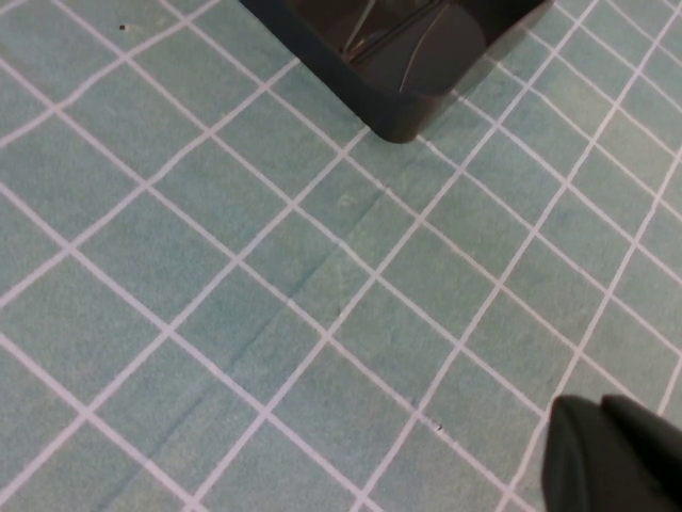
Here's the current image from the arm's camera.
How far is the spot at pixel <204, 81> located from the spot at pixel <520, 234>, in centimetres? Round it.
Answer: 17cm.
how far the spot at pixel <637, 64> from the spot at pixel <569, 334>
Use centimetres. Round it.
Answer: 21cm.
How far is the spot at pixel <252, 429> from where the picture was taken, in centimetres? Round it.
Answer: 24cm.
